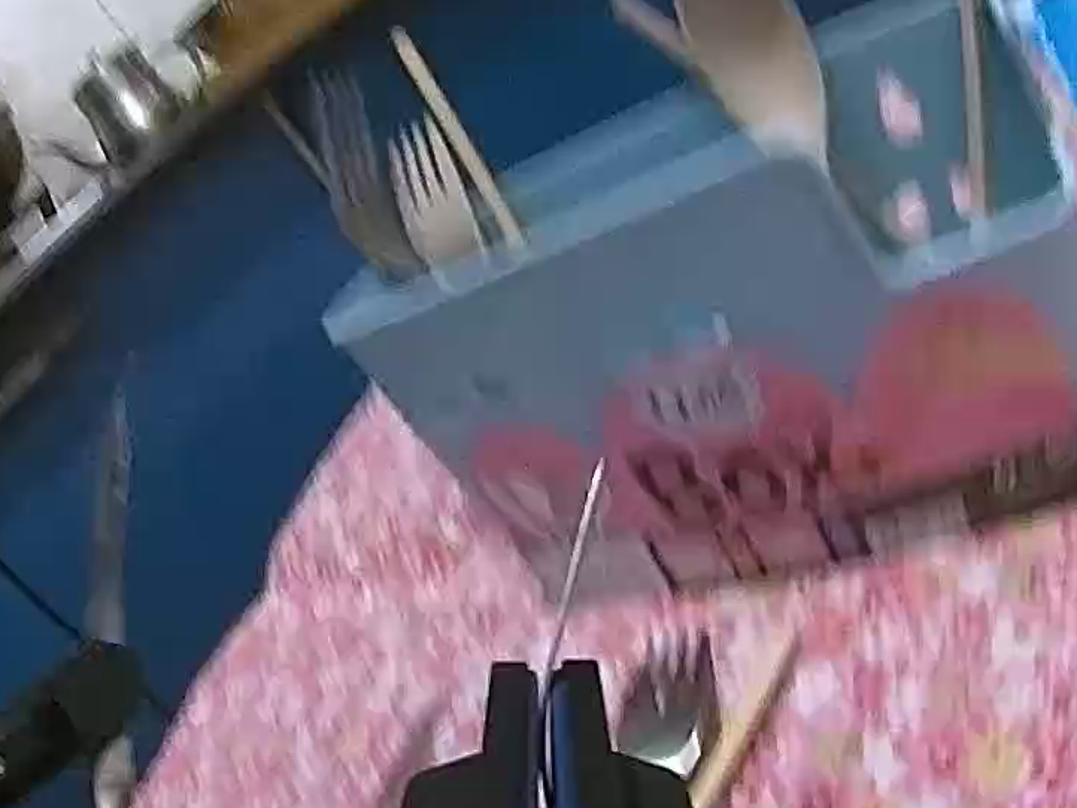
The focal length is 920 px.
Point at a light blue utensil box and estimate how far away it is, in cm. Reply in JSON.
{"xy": [800, 379], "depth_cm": 19.3}
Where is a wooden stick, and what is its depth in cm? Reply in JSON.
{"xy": [718, 775], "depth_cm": 19.6}
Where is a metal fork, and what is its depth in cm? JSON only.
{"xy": [436, 203], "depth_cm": 27.0}
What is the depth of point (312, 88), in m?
0.64
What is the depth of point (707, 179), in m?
0.17
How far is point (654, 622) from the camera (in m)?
0.25
